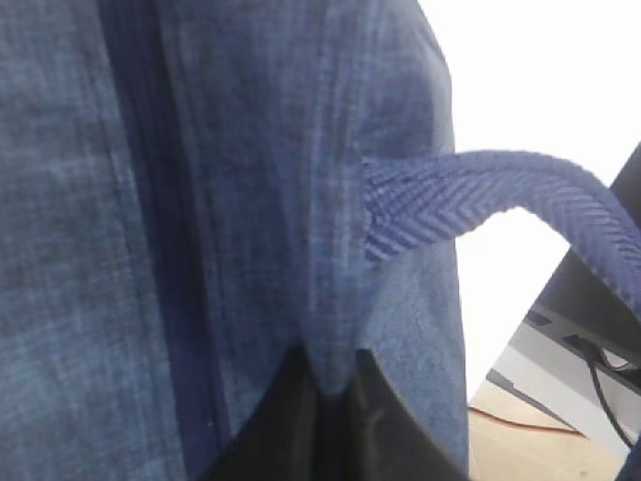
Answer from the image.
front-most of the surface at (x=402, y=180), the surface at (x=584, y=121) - the surface at (x=402, y=180)
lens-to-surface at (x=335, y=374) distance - 10.5 centimeters
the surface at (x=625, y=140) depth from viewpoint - 30.5 centimeters
